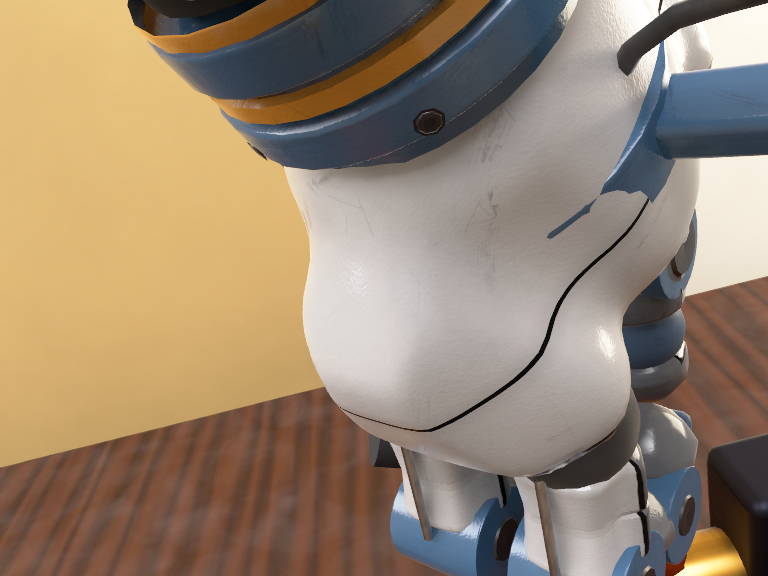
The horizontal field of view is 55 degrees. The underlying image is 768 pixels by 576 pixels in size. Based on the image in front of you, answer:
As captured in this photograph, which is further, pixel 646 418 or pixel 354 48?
pixel 646 418

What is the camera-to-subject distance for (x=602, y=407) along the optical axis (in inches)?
4.42

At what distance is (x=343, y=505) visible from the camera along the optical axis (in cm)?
59.4

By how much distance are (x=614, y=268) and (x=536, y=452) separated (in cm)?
3.1

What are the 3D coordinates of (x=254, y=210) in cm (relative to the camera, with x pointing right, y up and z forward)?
(-14.5, 8.7, 82.7)

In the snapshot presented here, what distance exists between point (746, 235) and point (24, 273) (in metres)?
0.888

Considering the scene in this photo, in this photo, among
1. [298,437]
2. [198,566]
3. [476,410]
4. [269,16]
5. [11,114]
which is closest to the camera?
[269,16]

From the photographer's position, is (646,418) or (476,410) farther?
(646,418)

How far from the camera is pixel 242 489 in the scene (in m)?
0.644

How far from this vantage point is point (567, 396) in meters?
0.110

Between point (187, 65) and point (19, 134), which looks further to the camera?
point (19, 134)

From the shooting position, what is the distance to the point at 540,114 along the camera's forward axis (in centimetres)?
9.5

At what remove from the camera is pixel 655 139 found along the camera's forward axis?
10.7 centimetres

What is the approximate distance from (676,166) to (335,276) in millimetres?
57

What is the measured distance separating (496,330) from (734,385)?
58.8cm

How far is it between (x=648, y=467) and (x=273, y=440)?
1.901 ft

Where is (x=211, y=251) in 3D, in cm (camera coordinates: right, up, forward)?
(-19.7, 4.2, 84.1)

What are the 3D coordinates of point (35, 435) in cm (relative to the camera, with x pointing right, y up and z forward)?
(-43.4, -18.4, 91.6)

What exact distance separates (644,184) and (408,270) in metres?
0.037

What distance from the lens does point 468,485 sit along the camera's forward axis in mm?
152

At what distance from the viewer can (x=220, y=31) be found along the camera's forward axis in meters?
0.081

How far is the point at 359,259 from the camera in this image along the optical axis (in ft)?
0.348

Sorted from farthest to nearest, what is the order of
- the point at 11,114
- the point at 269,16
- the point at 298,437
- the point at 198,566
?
1. the point at 11,114
2. the point at 298,437
3. the point at 198,566
4. the point at 269,16
